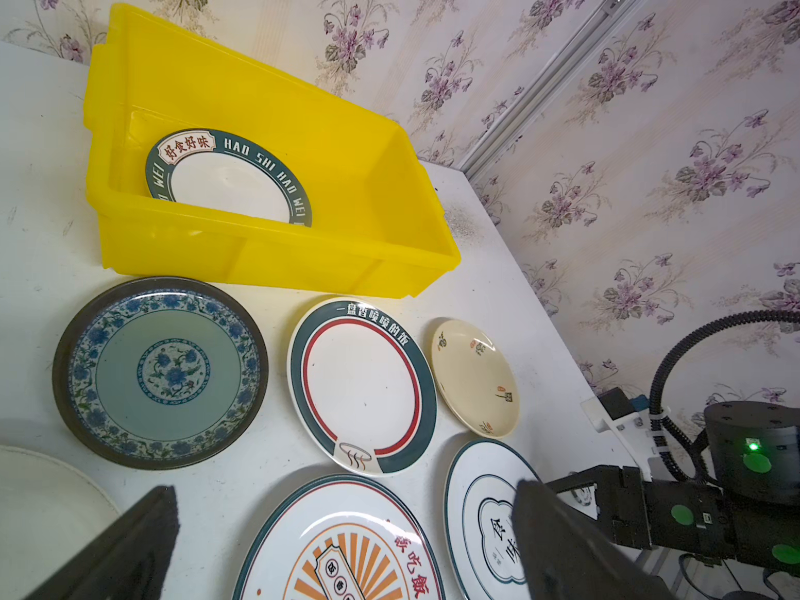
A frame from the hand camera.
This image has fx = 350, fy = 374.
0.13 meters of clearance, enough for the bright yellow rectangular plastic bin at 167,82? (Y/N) N.
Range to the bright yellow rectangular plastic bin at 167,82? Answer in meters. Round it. 0.38 meters.
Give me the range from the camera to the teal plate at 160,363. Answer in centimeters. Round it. 28 centimeters.
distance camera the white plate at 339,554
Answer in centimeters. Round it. 28 centimeters.
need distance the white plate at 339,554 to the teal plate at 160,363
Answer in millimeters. 204 millimeters.
